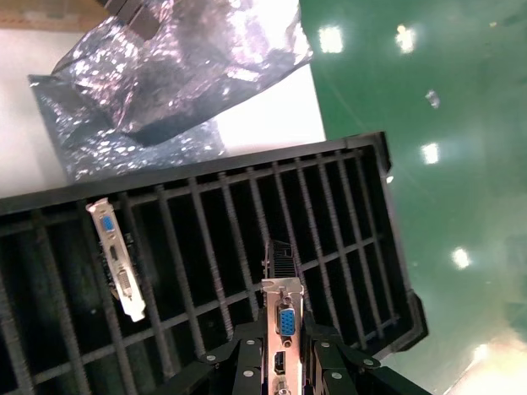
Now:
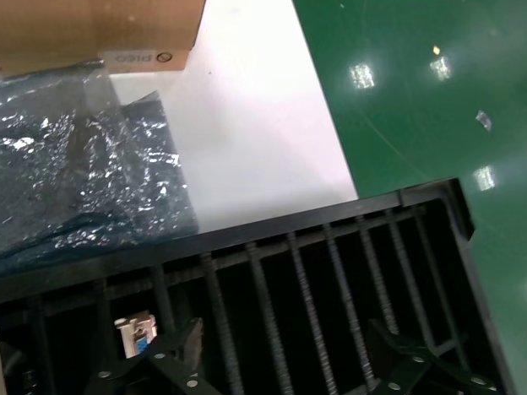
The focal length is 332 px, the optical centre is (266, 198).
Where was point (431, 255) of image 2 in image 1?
[363, 183]
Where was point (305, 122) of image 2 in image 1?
[279, 83]
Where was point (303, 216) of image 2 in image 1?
[284, 151]
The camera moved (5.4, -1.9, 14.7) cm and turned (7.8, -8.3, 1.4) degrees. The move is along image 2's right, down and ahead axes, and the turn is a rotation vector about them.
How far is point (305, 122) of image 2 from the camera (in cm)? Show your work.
In image 1: (279, 83)
Lens distortion: small
Without the rotation = (279, 83) rotated by (-7.8, 8.3, -1.4) degrees = (324, 129)
Parallax in x = 324 - 305 = 19 px
Pixels from centre = 324 - 266 = 58 px
Depth = (focal length · move right - pixels from centre · move ahead) / parallax = (332 · 5.4 - 58 · 14.7) / 19 = (1792.8 - 852.6) / 19 = 940.2 / 19 = 49.5 cm
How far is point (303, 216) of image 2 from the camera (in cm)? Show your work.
In image 1: (284, 151)
Lens distortion: small
Without the rotation = (284, 151) rotated by (-7.8, 8.3, -1.4) degrees = (332, 195)
Parallax in x = 332 - 303 = 29 px
Pixels from centre = 332 - 266 = 66 px
Depth = (focal length · move right - pixels from centre · move ahead) / parallax = (332 · 5.4 - 66 · 14.7) / 29 = (1792.8 - 970.2) / 29 = 822.6 / 29 = 28.4 cm
